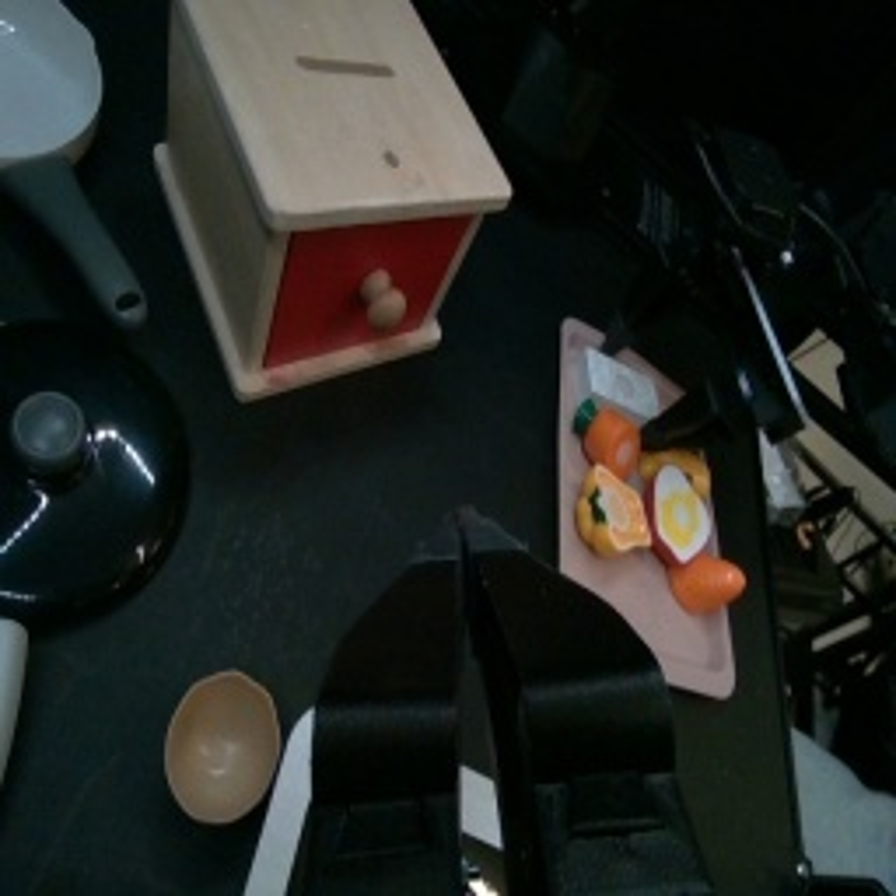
| width across the small wooden bowl (centimetres) | 4.2 |
| true distance the black pot at pixel [71, 474] to the small wooden bowl at pixel [229, 743] (centimetres) | 10.7 |
| camera depth of the small wooden bowl (centimetres) | 21.9 |
